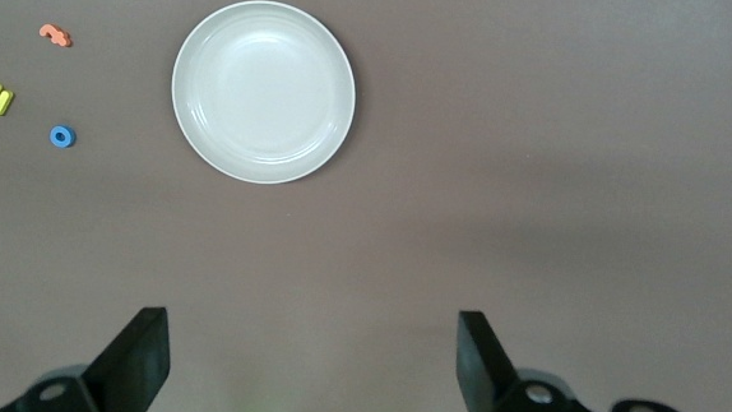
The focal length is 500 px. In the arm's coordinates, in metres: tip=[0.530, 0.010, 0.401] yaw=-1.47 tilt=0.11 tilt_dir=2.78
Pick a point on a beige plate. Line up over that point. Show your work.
Beige plate: pixel (265, 92)
Going straight down, the gripper lands at: (353, 120)
Offset right in the image ≈ -0.096 m
Offset up in the image ≈ 0.034 m
Image right, in the arm's axes = (cos(yaw), sin(yaw)) = (cos(-1.47), sin(-1.47)) = (0.101, -0.995)
Image up, in the arm's axes = (-sin(yaw), cos(yaw)) = (0.995, 0.101)
Move = offset right × image right + offset up × image up = -0.096 × (0.101, -0.995) + 0.034 × (0.995, 0.101) = (0.024, 0.099) m
Target = tip + move = (0.530, 0.010) + (0.024, 0.099) = (0.554, 0.109) m
Distance to move = √(0.024² + 0.099²) = 0.102 m
Lined up already (within 0.02 m)? 0.102 ≥ 0.02, so no
